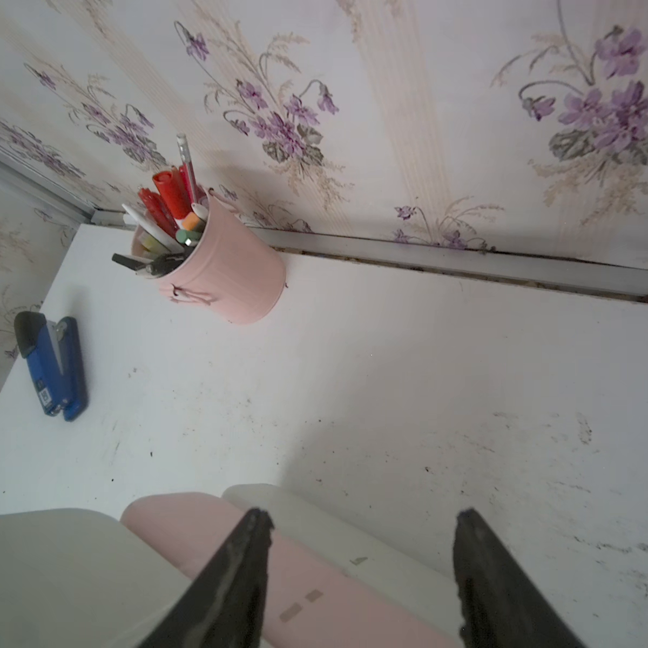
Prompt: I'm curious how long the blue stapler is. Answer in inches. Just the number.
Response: 5.2

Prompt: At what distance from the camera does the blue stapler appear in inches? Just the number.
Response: 18.6

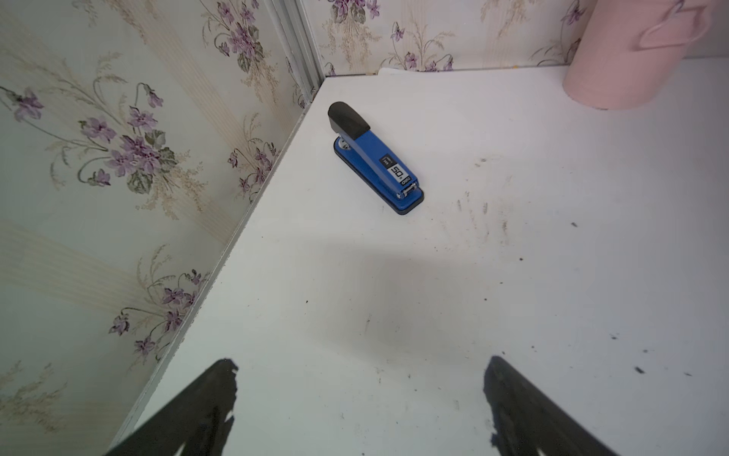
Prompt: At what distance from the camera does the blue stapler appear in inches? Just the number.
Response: 10.7

